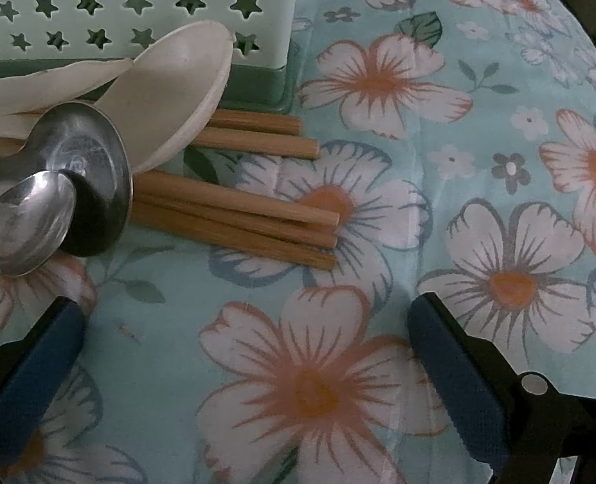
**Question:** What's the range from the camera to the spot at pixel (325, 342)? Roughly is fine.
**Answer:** Close to 10 cm.

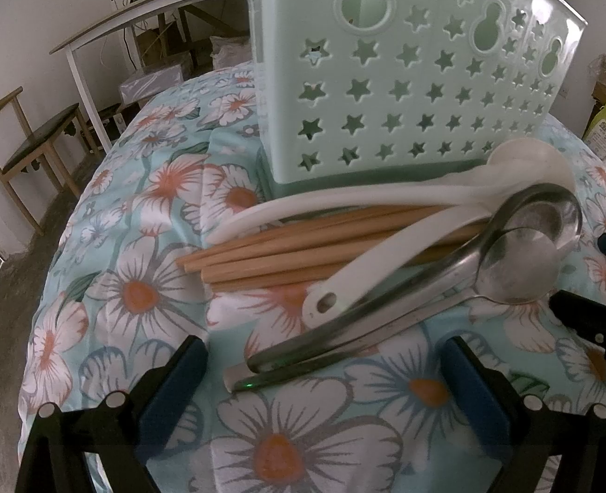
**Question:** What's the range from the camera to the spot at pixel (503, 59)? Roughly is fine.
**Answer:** Close to 9 cm.

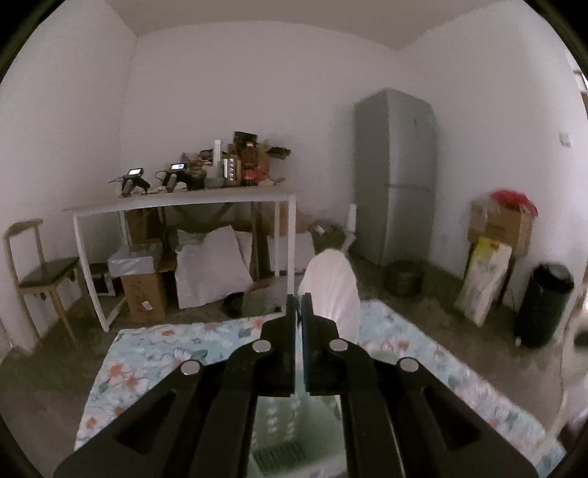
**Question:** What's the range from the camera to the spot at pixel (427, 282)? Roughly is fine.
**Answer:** Close to 168 cm.

